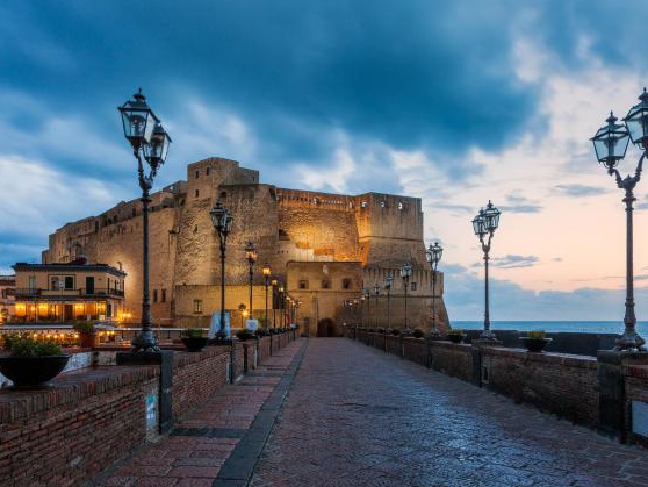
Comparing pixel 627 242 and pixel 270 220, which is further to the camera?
pixel 270 220

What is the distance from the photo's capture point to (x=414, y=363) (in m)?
21.1

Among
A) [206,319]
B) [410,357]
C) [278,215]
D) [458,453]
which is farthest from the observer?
[278,215]

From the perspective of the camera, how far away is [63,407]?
4.65 meters

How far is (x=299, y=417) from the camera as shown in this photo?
9.29 meters

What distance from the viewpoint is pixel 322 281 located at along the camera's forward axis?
66.6 m

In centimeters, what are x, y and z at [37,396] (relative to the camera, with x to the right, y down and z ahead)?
(-206, 111, 426)

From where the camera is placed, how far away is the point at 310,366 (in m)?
19.4

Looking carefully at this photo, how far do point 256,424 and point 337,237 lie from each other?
232ft

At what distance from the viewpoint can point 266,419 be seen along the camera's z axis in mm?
8802

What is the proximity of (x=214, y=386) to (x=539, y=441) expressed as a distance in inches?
253

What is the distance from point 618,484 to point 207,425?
17.2 feet

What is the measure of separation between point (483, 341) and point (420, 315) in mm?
56459

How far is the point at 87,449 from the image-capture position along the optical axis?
5.18 meters

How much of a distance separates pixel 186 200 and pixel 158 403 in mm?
66649

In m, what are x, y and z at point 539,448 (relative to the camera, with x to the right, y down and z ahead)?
(2.61, 2.47, 7.05)

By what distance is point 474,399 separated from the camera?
1154 centimetres

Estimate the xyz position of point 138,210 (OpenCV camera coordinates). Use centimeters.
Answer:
(-2394, -419, 7623)

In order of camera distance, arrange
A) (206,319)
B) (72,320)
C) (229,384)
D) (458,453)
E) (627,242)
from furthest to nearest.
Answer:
(206,319) > (72,320) > (229,384) > (627,242) > (458,453)

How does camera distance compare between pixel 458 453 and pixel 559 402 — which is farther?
pixel 559 402

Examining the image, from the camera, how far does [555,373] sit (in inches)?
372

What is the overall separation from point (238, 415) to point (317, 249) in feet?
225

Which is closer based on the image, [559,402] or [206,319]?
[559,402]
